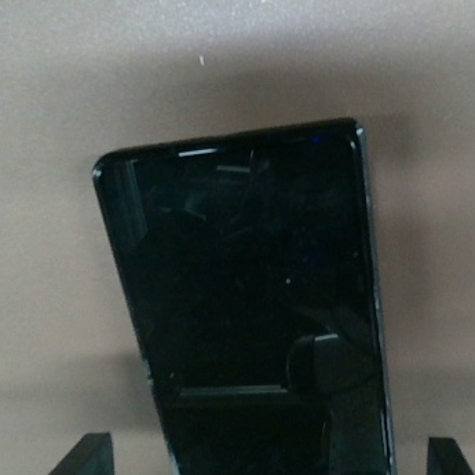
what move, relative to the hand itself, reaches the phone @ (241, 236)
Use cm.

left: 0.7cm / up: 6.7cm / back: 2.0cm

